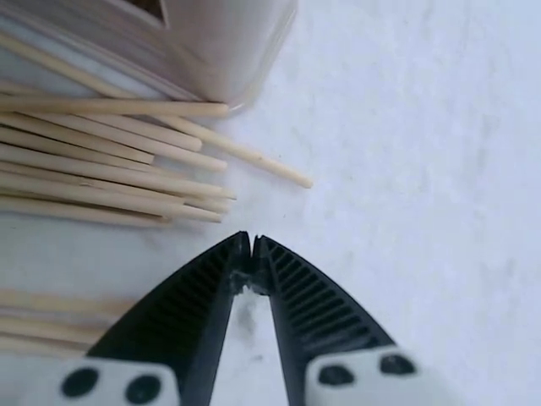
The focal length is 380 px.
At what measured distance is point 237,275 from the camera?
121 millimetres

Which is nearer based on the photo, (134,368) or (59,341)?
(134,368)

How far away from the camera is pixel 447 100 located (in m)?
0.200

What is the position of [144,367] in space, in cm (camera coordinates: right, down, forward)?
(-2.8, 3.4, 7.9)

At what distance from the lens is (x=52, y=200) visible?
156mm

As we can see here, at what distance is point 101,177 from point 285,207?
0.080m

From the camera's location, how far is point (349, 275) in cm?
18.0

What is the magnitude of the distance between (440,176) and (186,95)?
130mm

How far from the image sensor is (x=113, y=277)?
0.524 feet

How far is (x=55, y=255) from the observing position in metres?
0.157

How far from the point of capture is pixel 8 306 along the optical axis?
149mm

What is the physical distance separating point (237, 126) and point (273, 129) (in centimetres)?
1.7

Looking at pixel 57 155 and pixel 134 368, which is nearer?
pixel 134 368

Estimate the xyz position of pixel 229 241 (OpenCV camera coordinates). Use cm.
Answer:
(-1.8, 1.3, 13.4)

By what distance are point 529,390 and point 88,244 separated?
0.222m

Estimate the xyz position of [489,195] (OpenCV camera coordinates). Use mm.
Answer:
(108, -4, 198)

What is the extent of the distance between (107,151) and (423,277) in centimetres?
15.6

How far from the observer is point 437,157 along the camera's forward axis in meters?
0.195

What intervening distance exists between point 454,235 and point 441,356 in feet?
0.193

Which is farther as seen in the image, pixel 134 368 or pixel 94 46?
pixel 94 46

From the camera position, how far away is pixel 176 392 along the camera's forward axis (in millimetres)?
74
